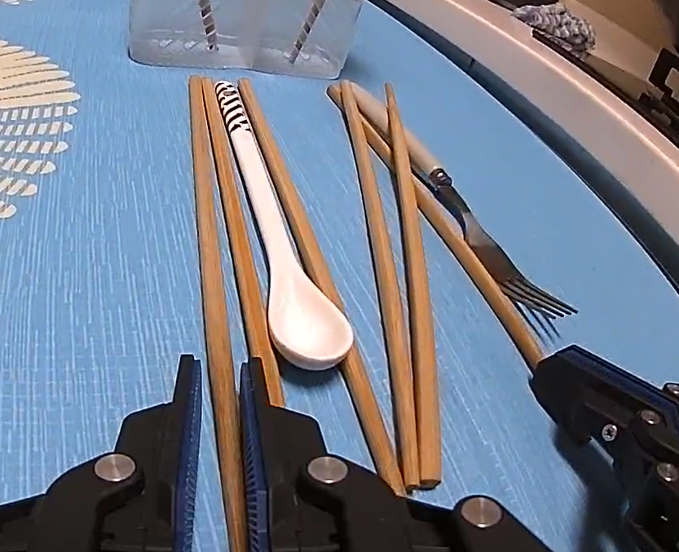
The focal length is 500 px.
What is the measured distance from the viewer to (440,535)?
70 mm

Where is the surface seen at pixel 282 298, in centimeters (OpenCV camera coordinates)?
(-1.7, 0.7, 14.7)

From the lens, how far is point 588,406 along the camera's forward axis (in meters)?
0.141

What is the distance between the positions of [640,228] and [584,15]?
79.3 centimetres

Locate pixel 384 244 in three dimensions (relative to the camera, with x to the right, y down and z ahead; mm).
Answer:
(17, -12, 186)

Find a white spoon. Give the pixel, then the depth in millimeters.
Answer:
[286,271], 158 millimeters

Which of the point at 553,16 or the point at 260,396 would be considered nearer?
the point at 260,396

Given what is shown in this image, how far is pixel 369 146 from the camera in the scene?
0.255 meters

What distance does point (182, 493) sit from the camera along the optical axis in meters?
0.072

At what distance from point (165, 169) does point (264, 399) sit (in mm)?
123

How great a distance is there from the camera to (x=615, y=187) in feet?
1.037

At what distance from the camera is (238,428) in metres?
0.116

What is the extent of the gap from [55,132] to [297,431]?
6.68 inches

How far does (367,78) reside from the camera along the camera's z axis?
0.331 m

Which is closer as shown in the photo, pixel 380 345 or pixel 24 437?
pixel 24 437

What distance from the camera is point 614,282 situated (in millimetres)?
243

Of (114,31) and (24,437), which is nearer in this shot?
(24,437)

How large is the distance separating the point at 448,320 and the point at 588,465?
0.073 m
